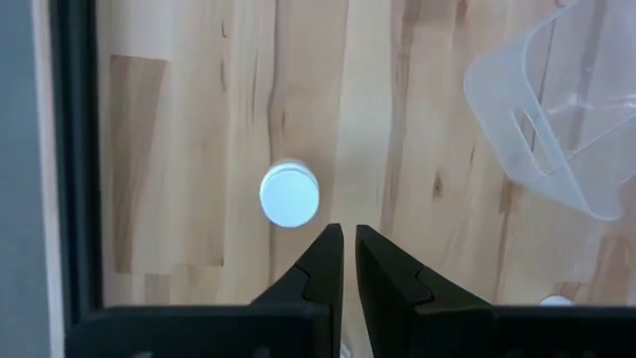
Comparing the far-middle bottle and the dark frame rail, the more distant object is the dark frame rail.
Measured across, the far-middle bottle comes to 3.7 cm.
